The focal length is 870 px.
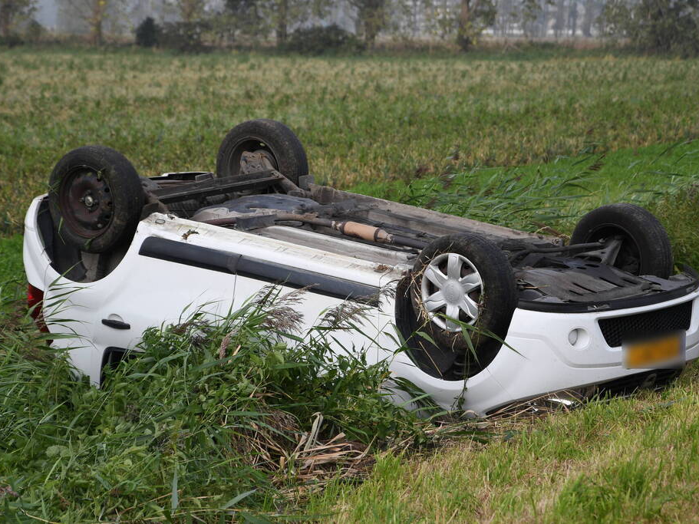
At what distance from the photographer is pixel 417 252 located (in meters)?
5.14

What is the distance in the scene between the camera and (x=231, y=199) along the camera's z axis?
6.44 m

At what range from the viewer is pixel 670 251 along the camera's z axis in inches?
199

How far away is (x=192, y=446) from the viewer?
3647 millimetres

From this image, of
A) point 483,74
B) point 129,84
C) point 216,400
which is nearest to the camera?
point 216,400

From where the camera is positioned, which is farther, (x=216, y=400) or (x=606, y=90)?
(x=606, y=90)

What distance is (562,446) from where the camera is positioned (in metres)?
3.80

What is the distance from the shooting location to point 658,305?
4.42 meters

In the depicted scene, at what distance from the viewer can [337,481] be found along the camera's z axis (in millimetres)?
3694

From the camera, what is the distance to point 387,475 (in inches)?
145

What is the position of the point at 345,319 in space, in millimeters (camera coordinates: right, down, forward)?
(-19, 281, 4254)

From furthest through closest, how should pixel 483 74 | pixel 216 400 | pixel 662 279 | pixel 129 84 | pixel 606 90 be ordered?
pixel 483 74 → pixel 129 84 → pixel 606 90 → pixel 662 279 → pixel 216 400

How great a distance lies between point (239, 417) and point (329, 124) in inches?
609

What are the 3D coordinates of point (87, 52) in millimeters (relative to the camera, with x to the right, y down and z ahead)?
(-16667, -13306, 55585)

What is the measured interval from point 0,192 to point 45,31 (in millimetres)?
59679

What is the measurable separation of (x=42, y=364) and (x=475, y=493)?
245 cm

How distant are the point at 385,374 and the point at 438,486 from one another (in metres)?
0.84

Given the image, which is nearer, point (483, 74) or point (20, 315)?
point (20, 315)

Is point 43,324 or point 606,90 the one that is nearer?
point 43,324

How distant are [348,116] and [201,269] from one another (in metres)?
15.2

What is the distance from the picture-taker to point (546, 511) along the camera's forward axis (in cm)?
318

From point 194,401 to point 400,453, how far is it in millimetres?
944

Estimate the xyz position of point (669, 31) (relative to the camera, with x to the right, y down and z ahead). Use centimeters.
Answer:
(1993, -1434, 5407)
